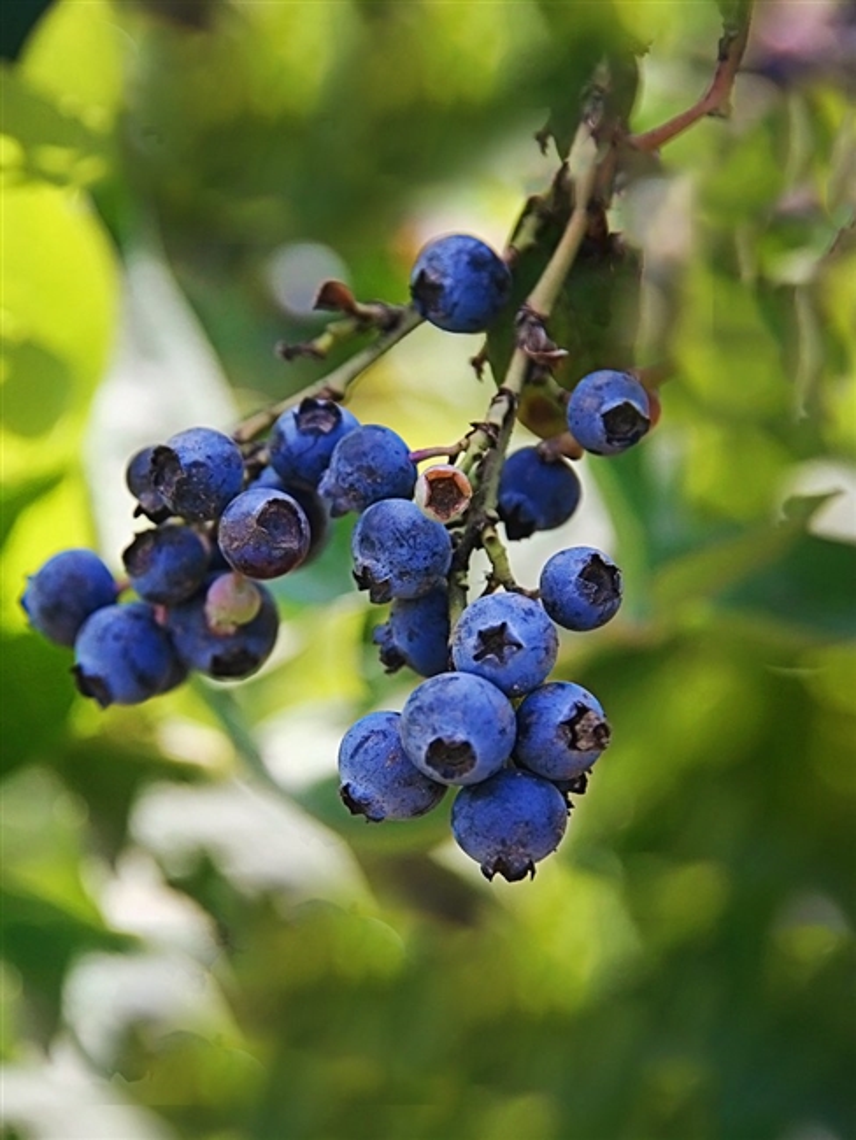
Input: How much extra distance from the camera does the berry stem located at <332, 379> have compared with the spot at pixel <530, 741>?
[A] 0.036 m [B] 0.025 m
Output: A
Input: Check whether the distance from the camera to the blueberry located at <509, 823> exceeds 0.1 m.
[A] Yes [B] No
Output: A
Input: camera to the blueberry cluster located at <395, 562> distance pls
[A] 0.207 m [B] 0.365 m
Output: A
Input: What is the distance between the camera and the spot at pixel <639, 0>?
[A] 0.141 m [B] 0.031 m [C] 0.300 m [D] 0.067 m
Output: C
Input: Straight-line distance, the spot at pixel <530, 741> to the blueberry located at <509, 823>? (Unit: m)
Output: 0.009 m
Input: Can you tell how far the spot at pixel <193, 544> is from the camera?
[A] 0.247 m [B] 0.156 m
Output: A
Input: What's the as-the-crow-flies distance from the berry stem located at <332, 379> to the blueberry cluster located at <395, 562>?
[A] 0.040 m [B] 0.020 m
Output: A
